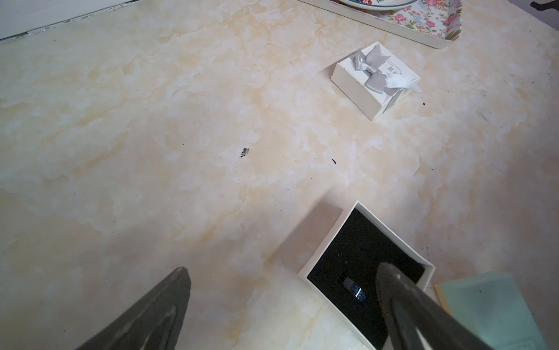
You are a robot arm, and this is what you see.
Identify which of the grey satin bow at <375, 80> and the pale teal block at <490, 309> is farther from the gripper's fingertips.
The grey satin bow.
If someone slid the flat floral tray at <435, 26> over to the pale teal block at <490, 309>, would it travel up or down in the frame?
Down.
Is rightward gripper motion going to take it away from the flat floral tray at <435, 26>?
No.
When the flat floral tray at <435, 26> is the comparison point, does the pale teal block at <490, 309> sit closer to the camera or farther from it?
Closer.
